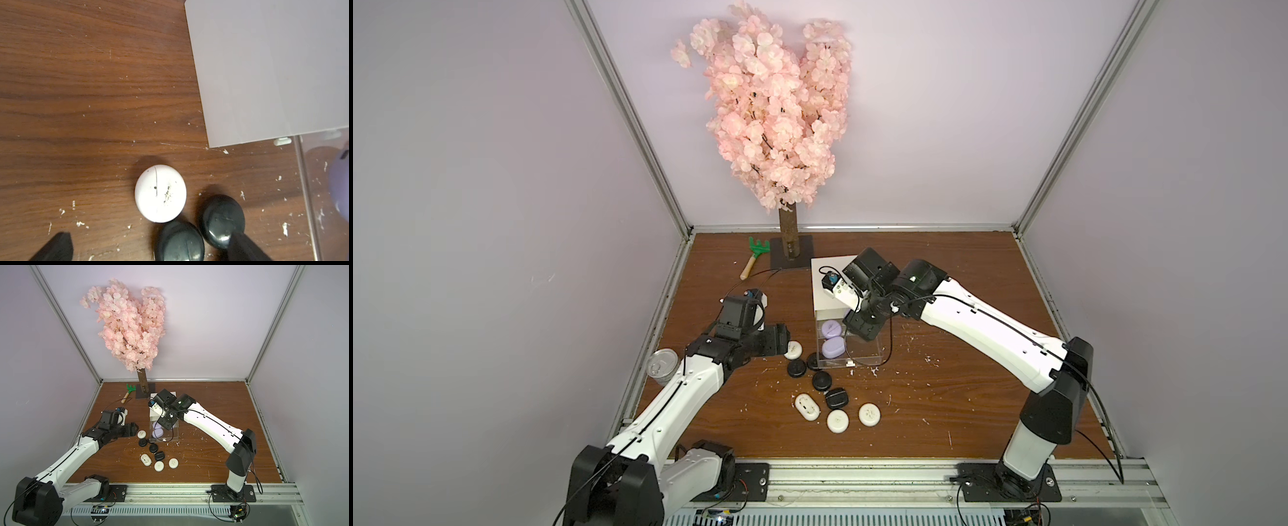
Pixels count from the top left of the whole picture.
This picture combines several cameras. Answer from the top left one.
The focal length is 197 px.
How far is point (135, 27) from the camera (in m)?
0.22
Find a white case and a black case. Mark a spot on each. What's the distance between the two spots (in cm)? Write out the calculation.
White case: pixel (160, 197), depth ≈ 17.8 cm
Black case: pixel (180, 250), depth ≈ 17.4 cm
Gap in the image plane ≈ 4.6 cm
Depth gap = 17.8 - 17.4 = 0.4 cm
Distance = √(gap in the image plane² + depth gap²) = √(4.6² + 0.4²) = 4.6 cm
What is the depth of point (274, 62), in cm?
13.4
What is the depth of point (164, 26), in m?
0.23
